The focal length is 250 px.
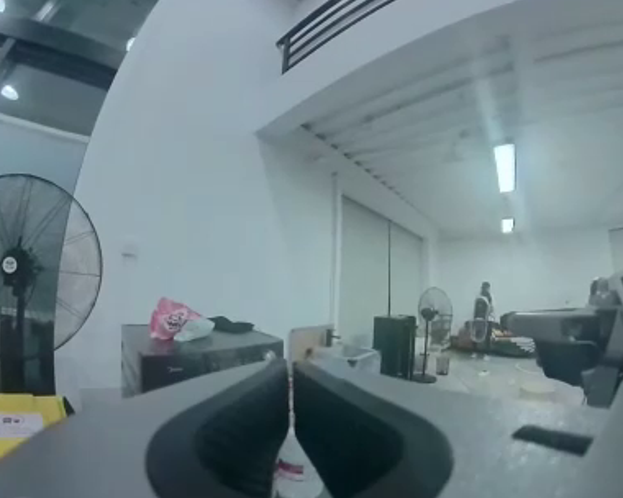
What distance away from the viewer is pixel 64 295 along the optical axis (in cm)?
81.6

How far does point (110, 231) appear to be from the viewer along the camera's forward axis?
1.131 m

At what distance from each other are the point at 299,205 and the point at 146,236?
139.9 cm

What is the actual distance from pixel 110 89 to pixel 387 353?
3.620 metres

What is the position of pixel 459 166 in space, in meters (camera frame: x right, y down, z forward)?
(1.896, -1.034, 2.824)

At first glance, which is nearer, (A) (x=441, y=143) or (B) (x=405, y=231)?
(A) (x=441, y=143)

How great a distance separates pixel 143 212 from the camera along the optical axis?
1276 millimetres

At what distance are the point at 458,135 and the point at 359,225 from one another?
1.704 metres

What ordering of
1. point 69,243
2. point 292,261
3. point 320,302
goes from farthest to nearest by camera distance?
point 320,302, point 292,261, point 69,243

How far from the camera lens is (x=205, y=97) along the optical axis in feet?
5.227

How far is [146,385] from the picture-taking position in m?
0.608

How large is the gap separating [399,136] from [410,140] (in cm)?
14.0

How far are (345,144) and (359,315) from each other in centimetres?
222.5

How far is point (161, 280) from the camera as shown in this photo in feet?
4.434

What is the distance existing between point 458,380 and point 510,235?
3.710 metres

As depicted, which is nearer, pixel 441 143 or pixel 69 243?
pixel 69 243

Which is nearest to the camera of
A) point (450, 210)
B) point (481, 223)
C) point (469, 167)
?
point (469, 167)

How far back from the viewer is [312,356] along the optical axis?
2184 millimetres

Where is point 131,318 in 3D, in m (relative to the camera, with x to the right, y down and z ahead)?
(-1.034, 0.416, 1.198)

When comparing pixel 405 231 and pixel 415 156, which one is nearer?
pixel 415 156

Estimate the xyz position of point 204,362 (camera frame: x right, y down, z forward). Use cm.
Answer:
(-36.1, 39.4, 75.5)

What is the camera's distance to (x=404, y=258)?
471.0 centimetres

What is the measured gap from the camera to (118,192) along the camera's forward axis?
1.163 m
